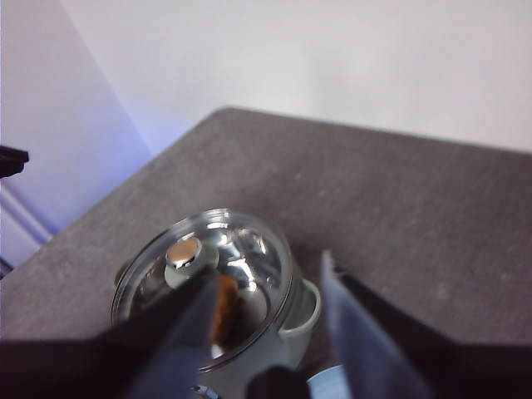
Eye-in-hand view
How distant is the lid from the gripper fingertips?
A. 71 centimeters
B. 16 centimeters
C. 26 centimeters
D. 43 centimeters

D

How distant is the blue plate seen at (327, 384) from the gripper fingertips?
A. 39 centimeters
B. 19 centimeters
C. 10 centimeters

A

